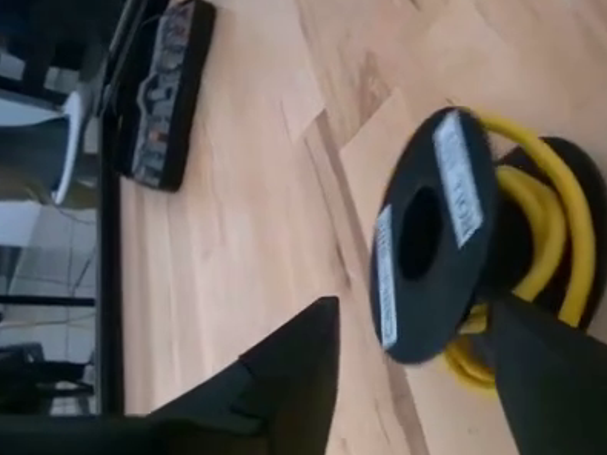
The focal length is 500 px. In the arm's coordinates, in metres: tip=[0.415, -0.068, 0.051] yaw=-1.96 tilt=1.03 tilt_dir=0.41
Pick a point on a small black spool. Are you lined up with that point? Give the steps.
Small black spool: pixel (418, 239)
Spot straight below the gripper: (437, 315)
Gap right in the image ≈ -0.014 m
Gap up in the image ≈ 0.022 m
Image right, in the arm's axes = (cos(yaw), sin(yaw)) = (cos(-1.96), sin(-1.96)) = (-0.379, -0.925)
Image up, in the arm's axes = (-sin(yaw), cos(yaw)) = (0.925, -0.379)
Move = gap right × image right + gap up × image up = -0.014 × (-0.379, -0.925) + 0.022 × (0.925, -0.379) = (0.026, 0.005) m
Goal = tip + move = (0.415, -0.068) + (0.026, 0.005) = (0.441, -0.063) m
Length of the move = √(0.026² + 0.005²) = 0.026 m
Lined up (within 0.02 m)? 0.026 ≥ 0.02, so no
